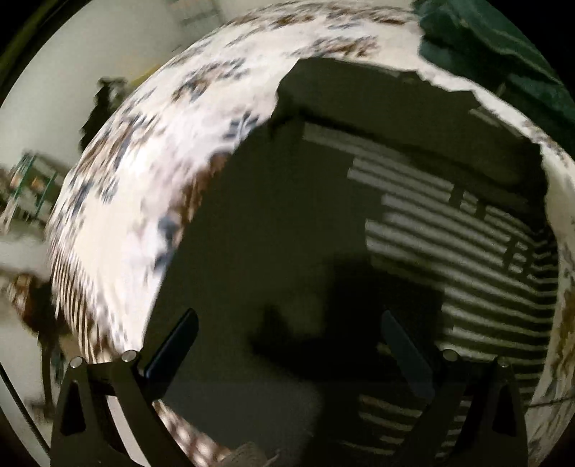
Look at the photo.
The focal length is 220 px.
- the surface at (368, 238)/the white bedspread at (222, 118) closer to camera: the surface at (368, 238)
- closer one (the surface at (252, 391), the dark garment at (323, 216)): the surface at (252, 391)
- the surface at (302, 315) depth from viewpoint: 18 cm
